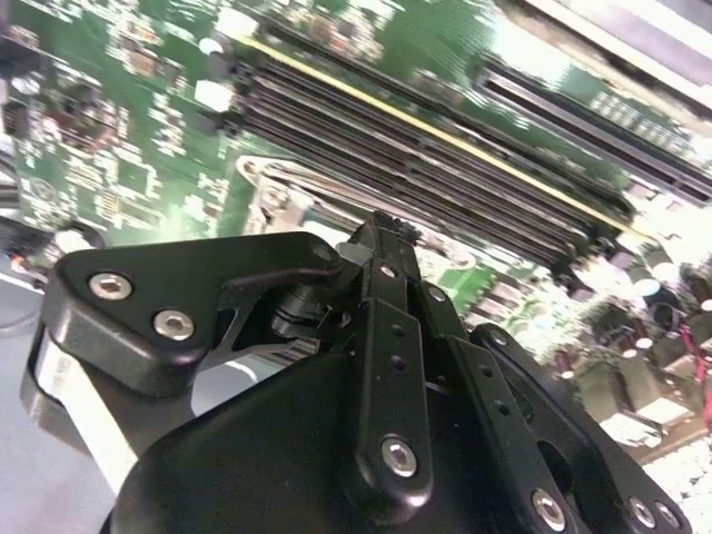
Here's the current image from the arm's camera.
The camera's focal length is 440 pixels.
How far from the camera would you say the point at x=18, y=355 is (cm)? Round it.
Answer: approx. 21 centimeters
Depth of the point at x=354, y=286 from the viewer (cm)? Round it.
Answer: approx. 11 centimeters
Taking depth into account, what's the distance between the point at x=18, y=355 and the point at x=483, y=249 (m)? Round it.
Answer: approx. 0.22 meters
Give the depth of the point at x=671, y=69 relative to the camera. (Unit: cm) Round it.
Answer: approx. 12 centimeters
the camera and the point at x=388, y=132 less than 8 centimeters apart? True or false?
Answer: false
